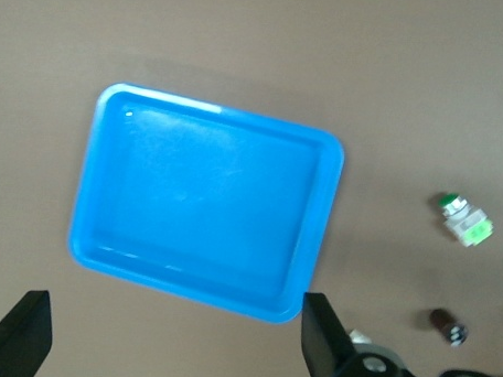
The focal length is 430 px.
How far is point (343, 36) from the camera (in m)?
0.560
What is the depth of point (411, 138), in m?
0.558
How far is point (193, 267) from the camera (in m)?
0.607
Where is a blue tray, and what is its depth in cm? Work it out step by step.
Pixel: (203, 205)
Opposite edges: (84, 173), (323, 232)
Size in pixels = √((323 − 84)² + (232 − 173)²) = 246 px
Real size ≈ 33.1 cm
Distance = focal length × real size / size in pixels = 430 × 33.1 / 246 = 57.9 cm
